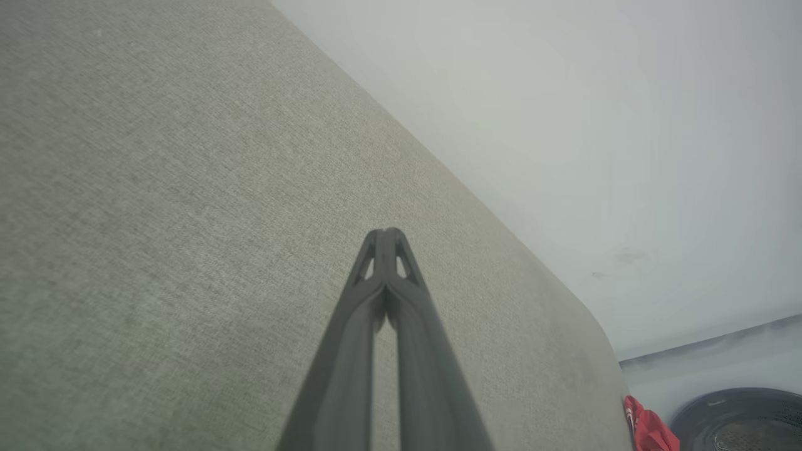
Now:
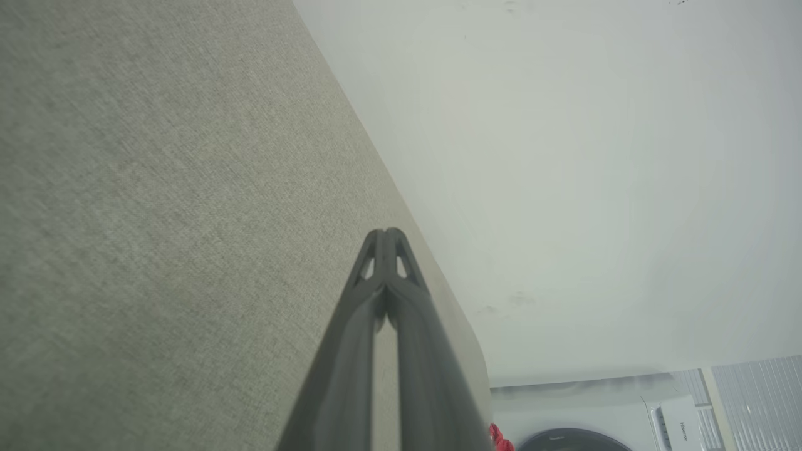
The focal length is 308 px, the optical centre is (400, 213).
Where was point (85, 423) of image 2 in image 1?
[214, 422]
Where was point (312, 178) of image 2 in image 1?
[361, 184]
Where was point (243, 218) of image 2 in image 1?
[306, 232]
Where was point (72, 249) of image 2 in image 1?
[176, 284]
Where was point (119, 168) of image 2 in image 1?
[196, 213]
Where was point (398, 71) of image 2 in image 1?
[422, 62]
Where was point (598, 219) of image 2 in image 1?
[697, 141]
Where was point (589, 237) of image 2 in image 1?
[691, 164]
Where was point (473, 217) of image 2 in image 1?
[546, 181]
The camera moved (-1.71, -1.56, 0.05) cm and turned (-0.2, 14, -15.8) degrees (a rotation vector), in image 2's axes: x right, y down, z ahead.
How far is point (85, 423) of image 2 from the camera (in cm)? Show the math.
Same point in image 1: (214, 422)
Lens distortion: too large to triangulate
Estimated depth: about 10.6 cm
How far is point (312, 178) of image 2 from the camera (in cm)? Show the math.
Same point in image 1: (361, 184)
Lens distortion: small
With the camera's turn undone = (361, 184) rotated by (0.2, -14, 15.8) degrees = (292, 160)
Shift in x = 292 - 312 = -20 px
Pixels from centre = 292 - 400 = -108 px
Depth = (focal length * move right - pixels from centre * move ahead) / shift = (308 * (-1.71) - (-108) * 0.05) / (-20) = (-526.68 - (-5.4)) / (-20) = -521.28 / (-20) = 26.1 cm
